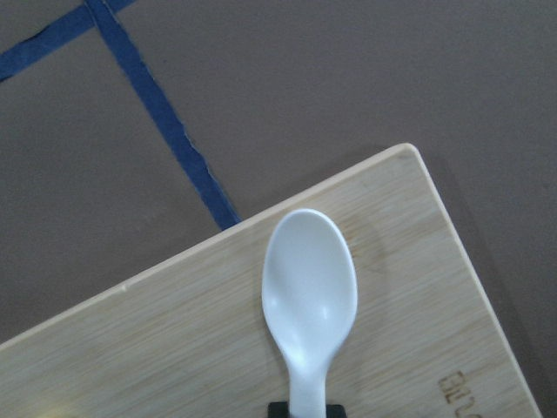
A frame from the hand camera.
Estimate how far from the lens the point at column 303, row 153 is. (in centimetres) 18.1cm
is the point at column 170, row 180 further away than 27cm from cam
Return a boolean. False
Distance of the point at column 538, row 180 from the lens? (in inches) 7.3in
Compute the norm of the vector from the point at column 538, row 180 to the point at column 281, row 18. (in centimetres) 13.8cm
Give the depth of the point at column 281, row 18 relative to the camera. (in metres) 0.179m
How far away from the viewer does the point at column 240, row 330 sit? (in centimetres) 16.9cm
